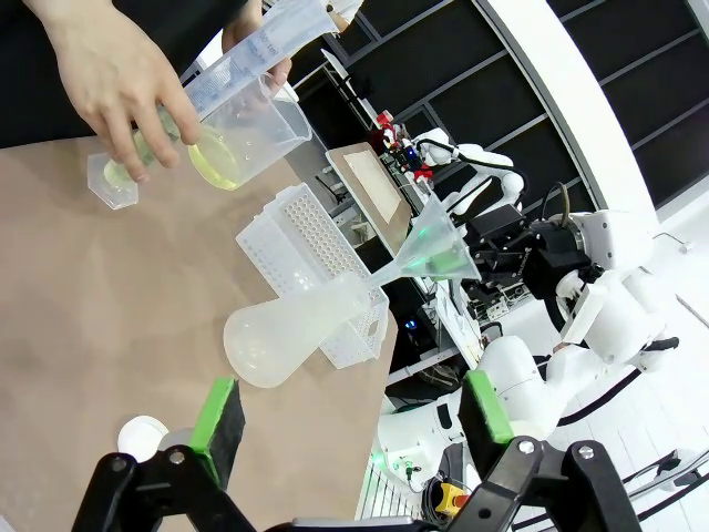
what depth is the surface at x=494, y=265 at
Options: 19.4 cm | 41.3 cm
41.3 cm
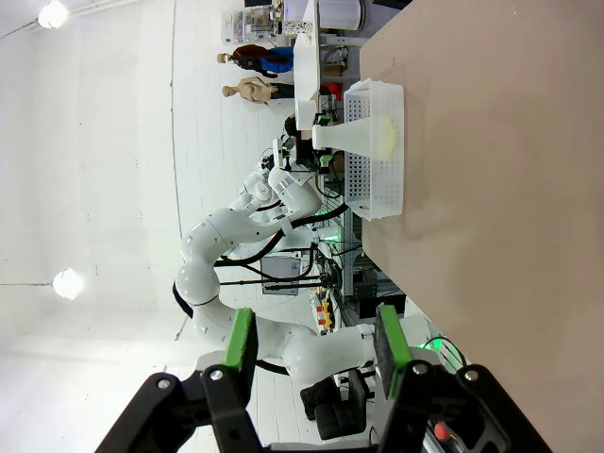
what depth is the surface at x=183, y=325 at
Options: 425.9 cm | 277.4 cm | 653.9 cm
425.9 cm
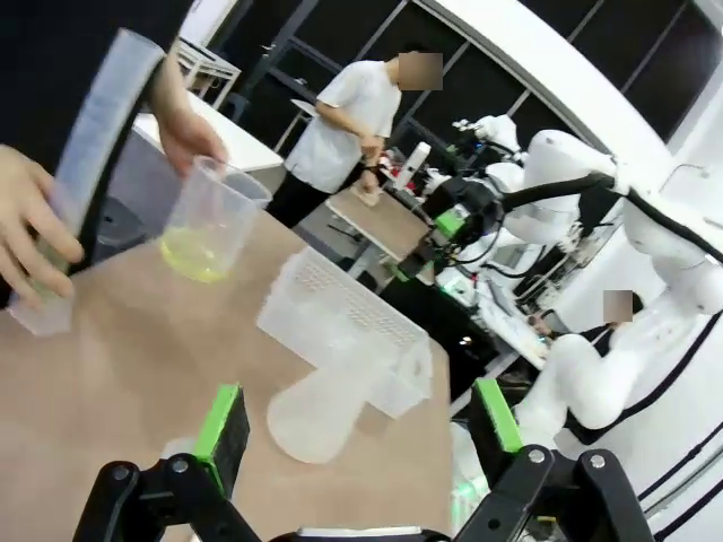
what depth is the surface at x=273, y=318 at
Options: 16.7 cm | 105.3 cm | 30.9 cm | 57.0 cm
57.0 cm
